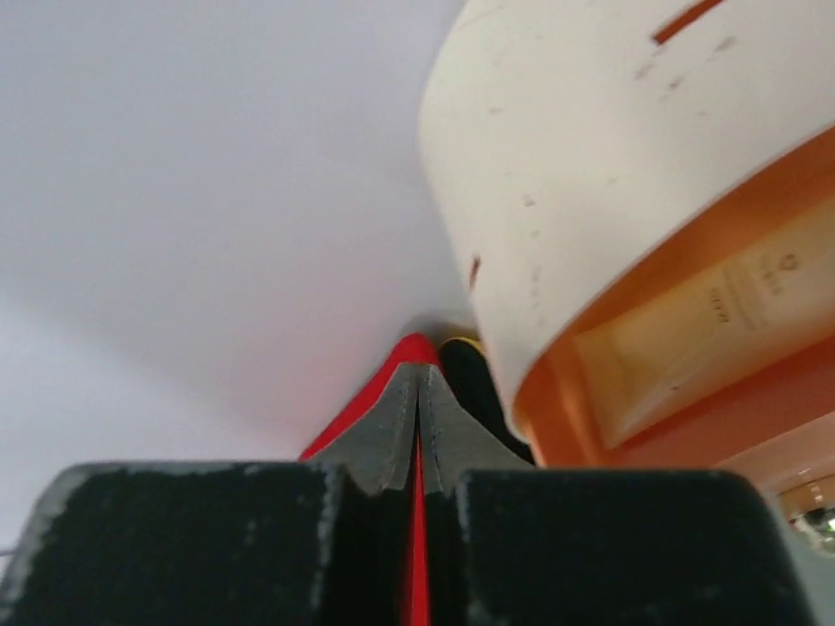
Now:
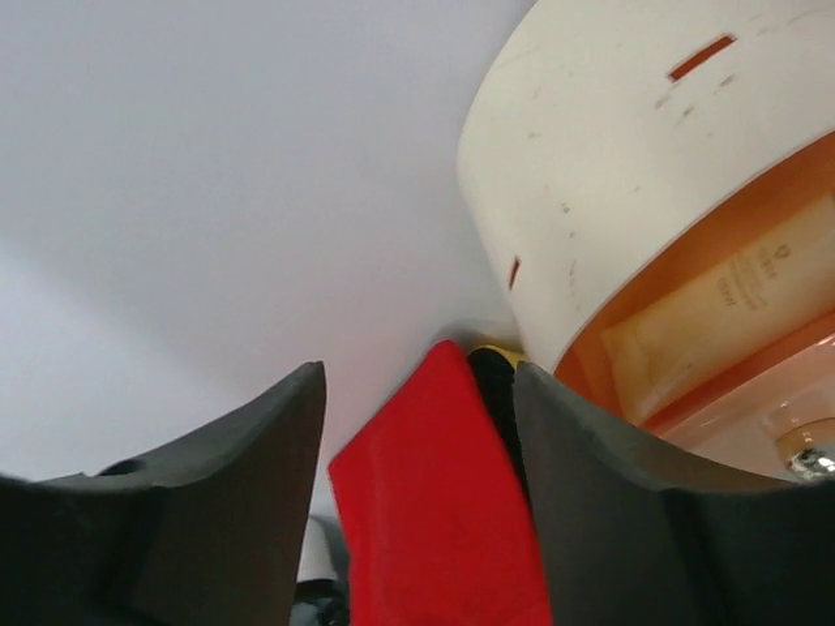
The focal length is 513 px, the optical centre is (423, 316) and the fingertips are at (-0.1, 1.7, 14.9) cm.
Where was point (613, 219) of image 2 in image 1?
[583, 217]
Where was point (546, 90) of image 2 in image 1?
[510, 56]
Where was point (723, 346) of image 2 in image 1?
[714, 367]
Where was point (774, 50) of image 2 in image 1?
[780, 6]
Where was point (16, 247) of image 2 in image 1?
out of view
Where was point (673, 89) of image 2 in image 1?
[658, 55]
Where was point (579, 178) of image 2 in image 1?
[546, 164]
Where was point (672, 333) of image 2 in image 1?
[656, 348]
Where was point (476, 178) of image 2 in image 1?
[437, 159]
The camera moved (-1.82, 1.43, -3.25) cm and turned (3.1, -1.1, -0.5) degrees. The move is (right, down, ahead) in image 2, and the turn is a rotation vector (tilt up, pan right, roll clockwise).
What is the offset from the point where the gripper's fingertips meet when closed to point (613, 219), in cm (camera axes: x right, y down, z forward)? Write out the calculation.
Same point in image 1: (583, 217)
Lens distortion: small
Without the rotation = (583, 217) rotated by (-3.1, 1.1, 0.5) degrees = (593, 246)
Parallax in y = 246 - 219 = 27 px
Pixels from centre = 246 - 316 = -70 px
Depth = (focal length × move down - pixels from centre × move ahead) / parallax = (513 × 1.43 - (-70) × (-3.25)) / 27 = (733.59 - 227.5) / 27 = 506.09 / 27 = 18.7 cm
Right of the camera = (x - centre x) × depth / focal length = (613 - 423) × 18.7 / 513 = 6.9 cm
Down from the camera = (y - centre y) × depth / focal length = (219 - 316) × 18.7 / 513 = -3.5 cm
From the fingertips = (right, down, depth) - fingertips = (6.9, -3.5, 18.7) - (-0.1, 1.7, 14.9) = (7.0, -5.2, 3.8) cm
Between the fingers? no
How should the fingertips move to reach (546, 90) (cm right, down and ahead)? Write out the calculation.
Same point in image 1: (510, 56)
Lens distortion: small
Without the rotation = (510, 56) rotated by (-3.1, 1.1, 0.5) degrees = (520, 90)
Parallax in x = 520 - 546 = -26 px
Pixels from centre = 520 - 423 = 97 px
Depth = (focal length × move right - pixels from centre × move ahead) / parallax = (513 × (-1.82) - 97 × (-3.25)) / (-26) = (-933.66 - (-315.25)) / (-26) = -618.41 / (-26) = 23.8 cm
Right of the camera = (x - centre x) × depth / focal length = (546 - 423) × 23.8 / 513 = 5.7 cm
Down from the camera = (y - centre y) × depth / focal length = (90 - 316) × 23.8 / 513 = -10.5 cm
From the fingertips = (right, down, depth) - fingertips = (5.7, -10.5, 23.8) - (-0.1, 1.7, 14.9) = (5.8, -12.2, 8.9) cm
Between the fingers? no
